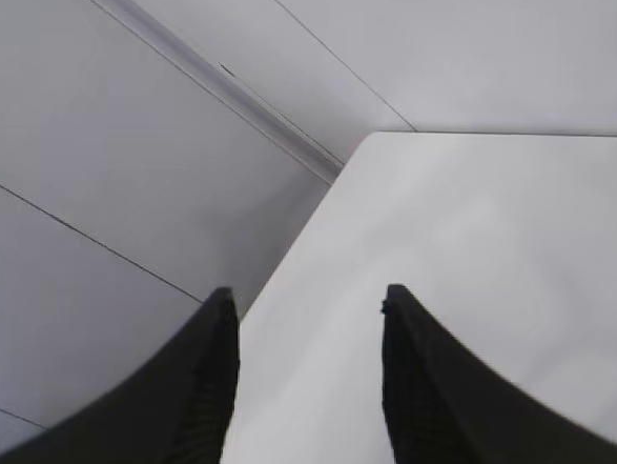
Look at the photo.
Distance, the point at 60,279 to the point at 448,420 in m? Reply in plain English. Answer: approx 1.252 m
Camera-wise, the point at 60,279 or the point at 390,124, which is closer? Reply in plain English. Answer: It's the point at 390,124.
Work out how far the point at 511,301 is from the point at 390,124. Give it in m. Reply in plain English. Answer: Approximately 0.398 m.
